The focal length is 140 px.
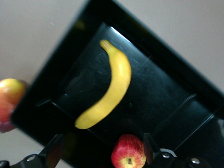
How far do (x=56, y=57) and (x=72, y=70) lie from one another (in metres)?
0.081

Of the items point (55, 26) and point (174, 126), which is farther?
point (174, 126)

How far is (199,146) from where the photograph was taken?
0.273 meters

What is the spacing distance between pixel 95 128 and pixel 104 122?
2.5cm

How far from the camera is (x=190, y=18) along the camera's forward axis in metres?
0.253

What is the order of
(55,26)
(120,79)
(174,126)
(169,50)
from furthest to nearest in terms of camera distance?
(174,126) > (55,26) > (120,79) > (169,50)

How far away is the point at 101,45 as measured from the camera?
268 millimetres

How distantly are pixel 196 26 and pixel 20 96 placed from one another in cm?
37.9

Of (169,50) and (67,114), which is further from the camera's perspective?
(67,114)

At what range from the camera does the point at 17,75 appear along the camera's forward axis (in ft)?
0.998

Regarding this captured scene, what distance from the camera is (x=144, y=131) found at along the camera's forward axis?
30.6 centimetres

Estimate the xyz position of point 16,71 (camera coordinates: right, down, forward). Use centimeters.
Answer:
(-21.8, -3.2, 30.2)

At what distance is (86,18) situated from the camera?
0.200 meters

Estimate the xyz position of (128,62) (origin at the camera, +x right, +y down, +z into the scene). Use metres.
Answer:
(0.029, -0.042, 0.251)

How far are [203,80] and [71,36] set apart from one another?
20.2 centimetres

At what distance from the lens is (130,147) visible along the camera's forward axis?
263mm

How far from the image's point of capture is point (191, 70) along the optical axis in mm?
192
